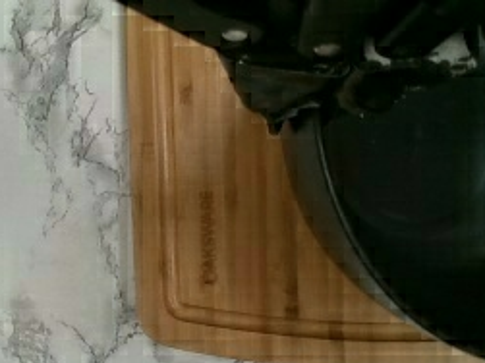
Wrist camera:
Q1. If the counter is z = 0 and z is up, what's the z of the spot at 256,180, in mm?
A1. 18

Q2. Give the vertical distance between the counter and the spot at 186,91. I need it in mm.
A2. 18

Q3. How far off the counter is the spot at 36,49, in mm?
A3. 0

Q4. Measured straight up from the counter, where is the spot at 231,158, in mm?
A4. 18

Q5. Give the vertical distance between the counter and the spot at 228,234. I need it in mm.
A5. 19

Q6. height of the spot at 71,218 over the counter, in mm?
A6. 0

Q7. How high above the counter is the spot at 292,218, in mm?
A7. 18

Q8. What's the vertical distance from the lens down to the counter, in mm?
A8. 333

